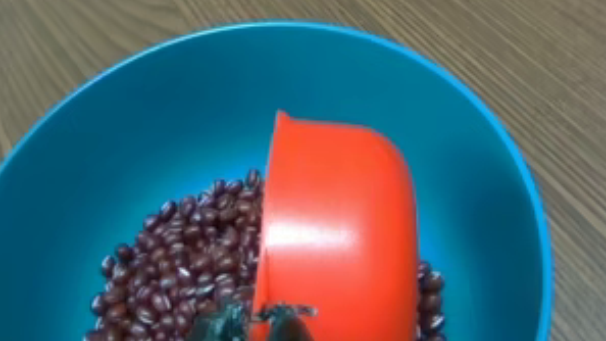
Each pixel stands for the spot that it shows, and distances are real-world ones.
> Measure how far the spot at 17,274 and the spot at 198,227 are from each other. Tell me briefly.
Roughly 0.07 m in a straight line.
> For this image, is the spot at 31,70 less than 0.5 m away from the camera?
Yes
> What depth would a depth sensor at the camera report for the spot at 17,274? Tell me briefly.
About 0.21 m.
